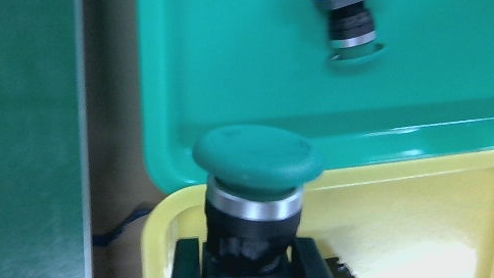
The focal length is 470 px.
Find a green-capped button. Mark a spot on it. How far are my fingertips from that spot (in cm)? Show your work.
Where the fingertips would meet: pixel (246, 270), depth ≈ 16.0 cm
Green-capped button: pixel (252, 157), depth ≈ 13.3 cm
Forward = object depth − fingertip depth = 13.3 − 16.0 = -2.7 cm
Right of the fingertips ≈ 0.0 cm
Down from the fingertips ≈ -4.2 cm
Total distance = √(forward² + right² + down²) = √((-2.7)² + 0.0² + (-4.2)²) = 5.0 cm
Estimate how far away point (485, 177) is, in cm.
37.5
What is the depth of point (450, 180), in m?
0.37
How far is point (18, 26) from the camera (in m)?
0.21
